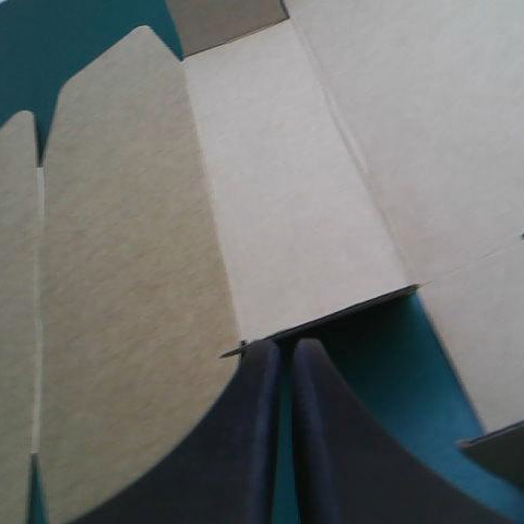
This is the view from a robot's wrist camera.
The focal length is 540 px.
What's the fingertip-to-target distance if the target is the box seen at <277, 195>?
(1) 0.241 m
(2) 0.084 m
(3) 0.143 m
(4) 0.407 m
(1) 0.241 m
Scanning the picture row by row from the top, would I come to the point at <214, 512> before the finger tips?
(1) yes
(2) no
(2) no
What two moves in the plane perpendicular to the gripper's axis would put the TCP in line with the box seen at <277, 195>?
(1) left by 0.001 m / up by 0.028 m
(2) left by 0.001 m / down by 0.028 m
(2) left by 0.001 m / down by 0.028 m
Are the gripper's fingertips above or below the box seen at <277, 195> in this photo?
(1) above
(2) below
(2) below
